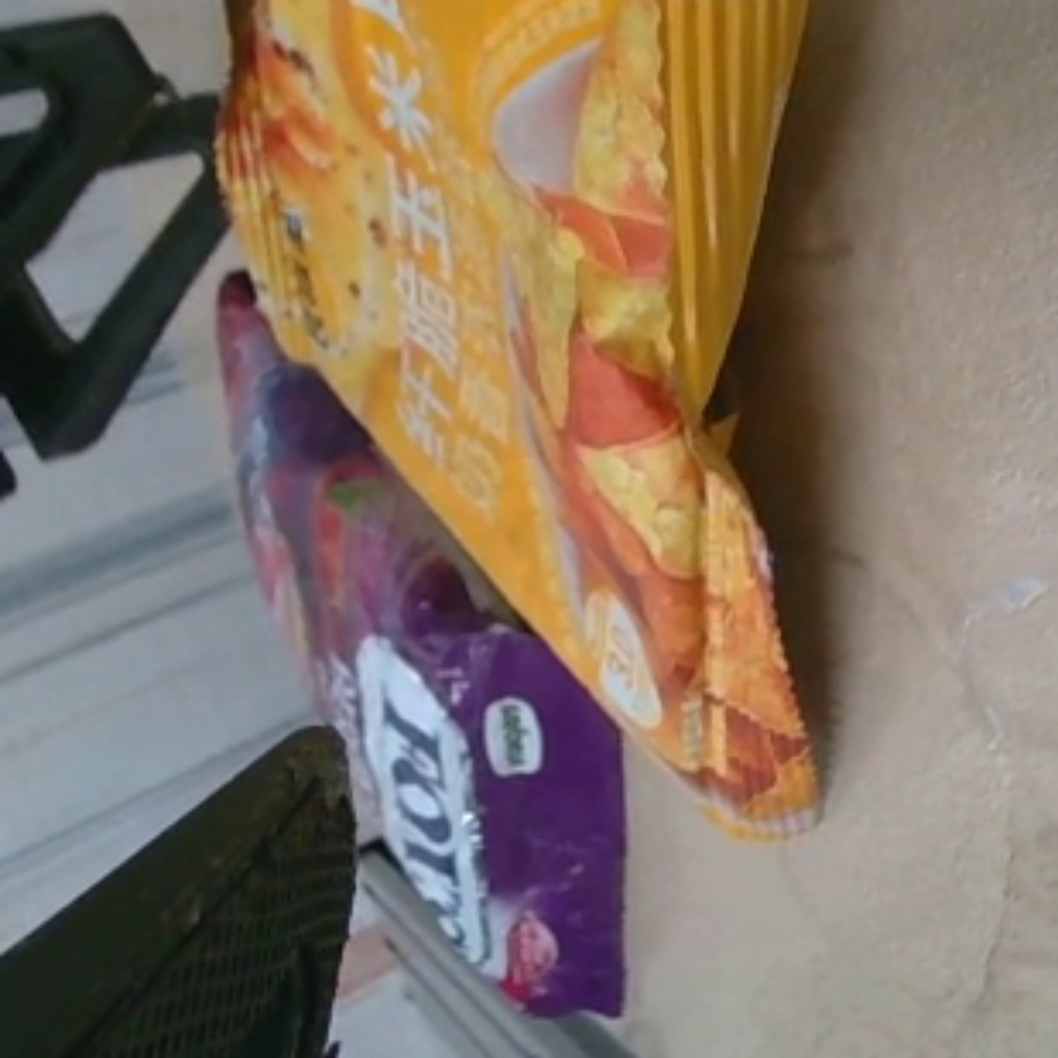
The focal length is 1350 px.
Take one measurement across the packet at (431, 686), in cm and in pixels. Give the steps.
True span ≈ 16.9 cm
Opposite edges: (223, 382), (622, 964)
Span in pixels = √((622 − 223)² + (964 − 382)²) = 706 px
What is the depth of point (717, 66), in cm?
12.1
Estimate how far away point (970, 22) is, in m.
0.12
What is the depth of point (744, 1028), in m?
0.26
